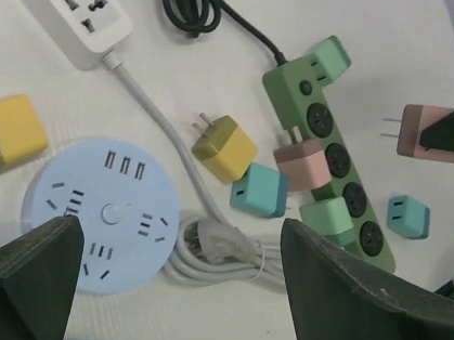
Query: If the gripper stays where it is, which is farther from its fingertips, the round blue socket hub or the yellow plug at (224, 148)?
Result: The yellow plug
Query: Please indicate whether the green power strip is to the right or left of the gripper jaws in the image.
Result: Right
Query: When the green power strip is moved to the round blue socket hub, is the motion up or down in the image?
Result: Down
